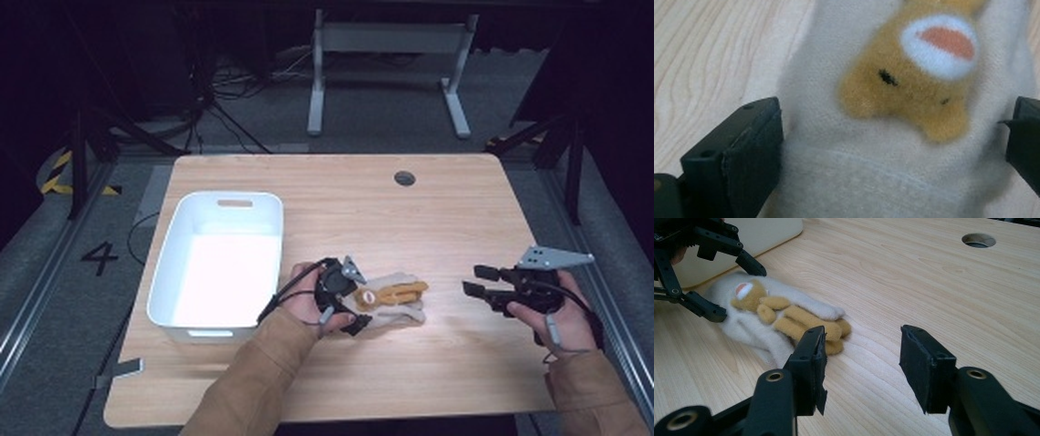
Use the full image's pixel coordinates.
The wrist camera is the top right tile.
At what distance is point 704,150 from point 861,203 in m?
0.039

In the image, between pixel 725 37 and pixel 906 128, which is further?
pixel 725 37

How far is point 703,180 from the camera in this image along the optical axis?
6.9cm

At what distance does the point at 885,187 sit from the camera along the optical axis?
0.072 meters

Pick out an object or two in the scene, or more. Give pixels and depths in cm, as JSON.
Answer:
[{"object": "mitten", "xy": [889, 215], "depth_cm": 7.1}]

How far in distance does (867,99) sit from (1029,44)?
11.0 centimetres

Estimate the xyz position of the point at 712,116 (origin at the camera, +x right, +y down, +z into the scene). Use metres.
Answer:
(-0.059, 0.004, 0.137)

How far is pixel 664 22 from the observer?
15.5 centimetres

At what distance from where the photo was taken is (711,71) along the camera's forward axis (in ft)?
0.474

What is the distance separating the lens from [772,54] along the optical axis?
0.146 meters

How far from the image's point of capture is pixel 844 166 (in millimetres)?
75

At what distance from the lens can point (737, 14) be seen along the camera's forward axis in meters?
0.155

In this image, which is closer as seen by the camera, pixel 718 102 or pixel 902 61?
pixel 902 61

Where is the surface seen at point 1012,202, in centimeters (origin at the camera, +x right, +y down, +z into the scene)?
(7.0, 4.0, 11.6)

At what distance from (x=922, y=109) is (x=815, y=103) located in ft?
0.097

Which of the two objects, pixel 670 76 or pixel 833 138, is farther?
pixel 670 76

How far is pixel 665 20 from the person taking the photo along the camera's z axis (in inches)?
6.11

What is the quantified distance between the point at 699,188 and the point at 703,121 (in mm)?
74
